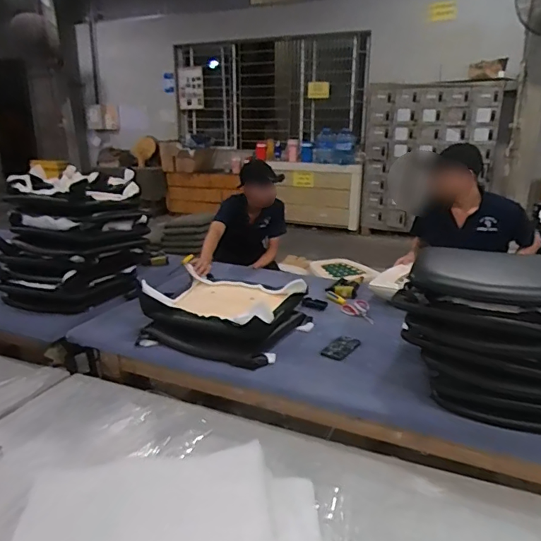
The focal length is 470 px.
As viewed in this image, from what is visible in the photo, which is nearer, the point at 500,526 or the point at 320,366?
the point at 500,526

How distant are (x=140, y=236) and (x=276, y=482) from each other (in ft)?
4.183

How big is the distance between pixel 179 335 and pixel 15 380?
61.5cm

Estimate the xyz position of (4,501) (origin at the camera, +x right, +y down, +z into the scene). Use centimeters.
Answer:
(-64.0, 55.5, 113.5)

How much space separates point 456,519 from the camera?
1.119 metres

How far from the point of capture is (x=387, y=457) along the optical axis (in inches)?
53.20

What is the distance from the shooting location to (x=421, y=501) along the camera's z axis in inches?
46.10

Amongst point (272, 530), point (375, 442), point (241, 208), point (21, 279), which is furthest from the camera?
point (241, 208)

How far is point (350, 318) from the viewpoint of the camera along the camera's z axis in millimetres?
1879

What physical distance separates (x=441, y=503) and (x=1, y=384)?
1.459m

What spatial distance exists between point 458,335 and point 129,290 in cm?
136.7

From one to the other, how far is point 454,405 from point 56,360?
54.87 inches

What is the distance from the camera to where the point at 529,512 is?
1139 mm

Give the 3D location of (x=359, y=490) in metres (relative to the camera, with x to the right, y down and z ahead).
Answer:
(0.222, 0.552, 1.183)

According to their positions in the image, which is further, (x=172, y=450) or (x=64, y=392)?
(x=64, y=392)

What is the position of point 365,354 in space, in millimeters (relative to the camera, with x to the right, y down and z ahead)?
(315, 280, 1566)

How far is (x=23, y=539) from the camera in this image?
0.956 metres

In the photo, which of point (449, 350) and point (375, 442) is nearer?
point (449, 350)

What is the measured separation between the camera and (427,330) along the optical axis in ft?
4.186

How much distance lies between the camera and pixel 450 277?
3.983ft

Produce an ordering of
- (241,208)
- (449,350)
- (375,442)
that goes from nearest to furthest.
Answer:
1. (449,350)
2. (375,442)
3. (241,208)

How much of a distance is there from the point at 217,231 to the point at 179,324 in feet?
2.604

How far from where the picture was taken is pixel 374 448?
4.498 feet
